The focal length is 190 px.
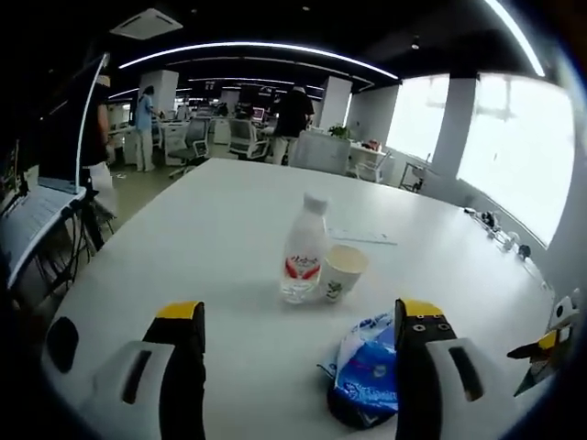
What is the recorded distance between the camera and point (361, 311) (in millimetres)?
291

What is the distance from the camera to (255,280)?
314mm

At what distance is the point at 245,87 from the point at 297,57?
2.332m

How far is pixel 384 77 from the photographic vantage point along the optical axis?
362.4 centimetres

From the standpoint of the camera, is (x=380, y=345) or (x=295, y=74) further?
(x=295, y=74)

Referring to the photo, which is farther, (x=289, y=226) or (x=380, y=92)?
(x=380, y=92)

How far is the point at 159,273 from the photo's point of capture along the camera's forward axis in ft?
0.877

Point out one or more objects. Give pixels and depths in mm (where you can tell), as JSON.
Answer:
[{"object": "large white tabletop", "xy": [220, 229], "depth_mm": 420}, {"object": "blue tissue pack", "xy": [367, 376], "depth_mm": 146}, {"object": "paper cup", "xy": [341, 271], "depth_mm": 259}, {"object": "water bottle", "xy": [301, 252]}]

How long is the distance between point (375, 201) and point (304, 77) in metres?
5.892

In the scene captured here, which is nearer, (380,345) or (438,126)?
(380,345)

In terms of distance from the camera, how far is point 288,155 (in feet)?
9.110

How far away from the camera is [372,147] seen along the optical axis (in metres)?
3.336

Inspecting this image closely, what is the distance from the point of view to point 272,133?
8.948ft

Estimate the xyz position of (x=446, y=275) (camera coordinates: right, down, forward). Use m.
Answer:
(0.399, 0.156, 0.402)

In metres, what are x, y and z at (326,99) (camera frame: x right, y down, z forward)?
(0.791, -3.495, 4.900)

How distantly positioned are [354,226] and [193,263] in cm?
42.8

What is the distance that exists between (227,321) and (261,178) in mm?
614

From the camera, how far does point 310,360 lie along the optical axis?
0.205 m
